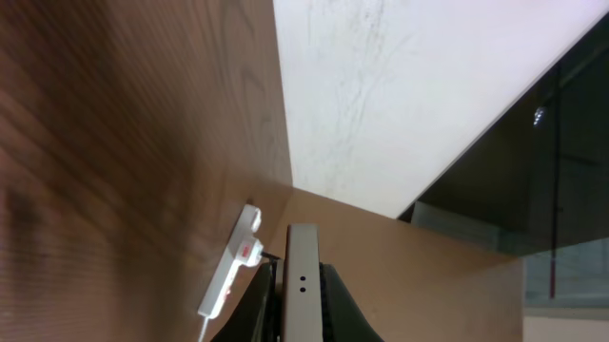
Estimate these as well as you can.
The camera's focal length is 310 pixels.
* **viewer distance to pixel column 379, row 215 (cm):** 105.3
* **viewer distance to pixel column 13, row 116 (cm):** 15.8
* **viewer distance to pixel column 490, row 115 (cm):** 46.3
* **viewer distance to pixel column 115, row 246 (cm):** 26.9
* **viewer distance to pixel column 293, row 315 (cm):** 7.2
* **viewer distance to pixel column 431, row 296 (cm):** 92.7
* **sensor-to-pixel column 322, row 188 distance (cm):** 102.1
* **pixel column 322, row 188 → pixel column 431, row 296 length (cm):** 46.8
